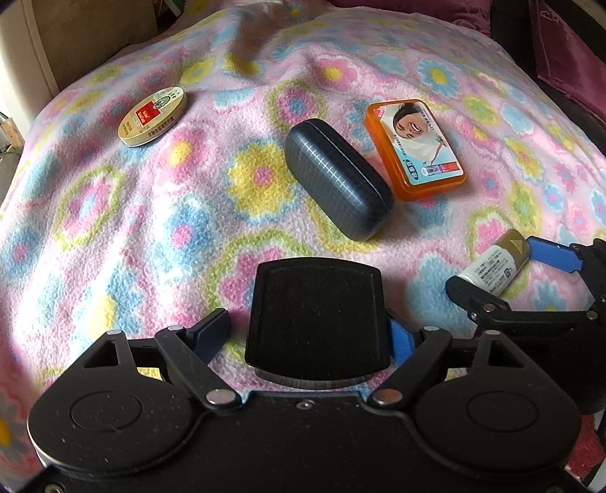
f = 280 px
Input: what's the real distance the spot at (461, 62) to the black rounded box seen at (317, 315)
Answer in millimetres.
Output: Roughly 484mm
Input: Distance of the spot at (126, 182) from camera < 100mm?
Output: No
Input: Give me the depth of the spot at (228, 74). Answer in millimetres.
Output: Roughly 244mm
